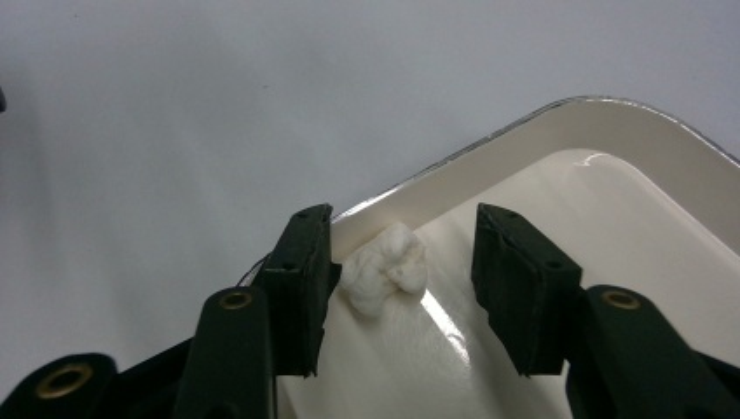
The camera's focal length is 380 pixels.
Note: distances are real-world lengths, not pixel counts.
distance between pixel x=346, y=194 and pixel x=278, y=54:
3.3 inches
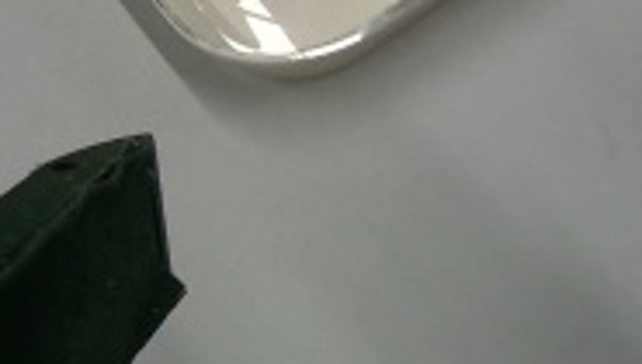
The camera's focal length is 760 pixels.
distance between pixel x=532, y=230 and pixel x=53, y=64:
4.7 inches
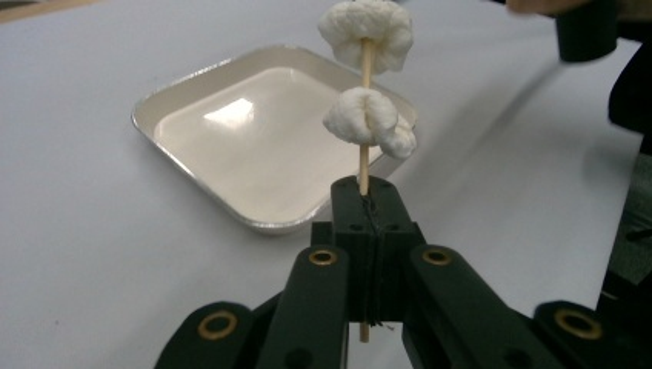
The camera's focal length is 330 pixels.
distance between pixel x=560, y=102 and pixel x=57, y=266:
14.9 inches
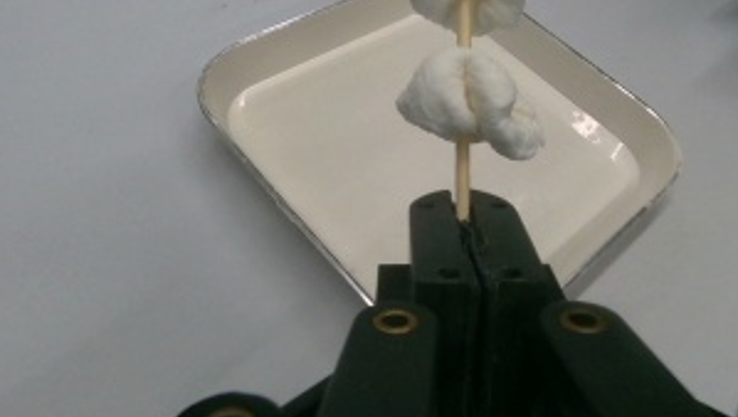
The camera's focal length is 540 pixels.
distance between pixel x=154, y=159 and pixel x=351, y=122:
3.0 inches
